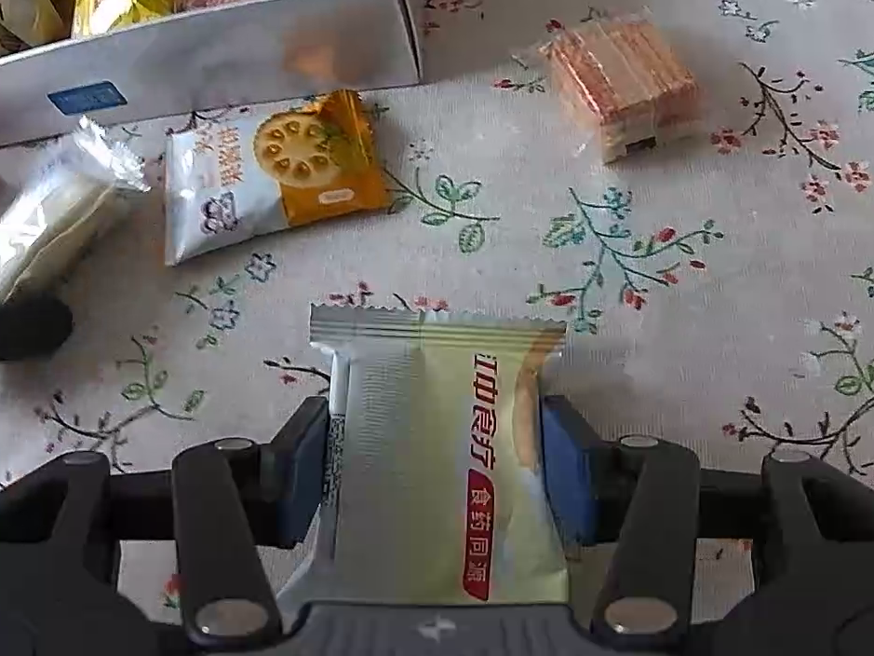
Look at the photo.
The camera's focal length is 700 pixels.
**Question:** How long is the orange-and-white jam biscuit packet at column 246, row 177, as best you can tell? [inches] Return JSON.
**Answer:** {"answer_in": 2.7}

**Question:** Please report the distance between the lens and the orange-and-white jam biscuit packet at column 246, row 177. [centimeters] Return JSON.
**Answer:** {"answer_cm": 20.5}

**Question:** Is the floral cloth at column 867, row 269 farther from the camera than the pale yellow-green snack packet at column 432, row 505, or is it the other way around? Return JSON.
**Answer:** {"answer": "floral cloth"}

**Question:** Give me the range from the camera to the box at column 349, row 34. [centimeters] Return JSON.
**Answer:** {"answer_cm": 20.8}

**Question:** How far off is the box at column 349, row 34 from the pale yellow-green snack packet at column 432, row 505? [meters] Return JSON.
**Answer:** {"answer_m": 0.146}

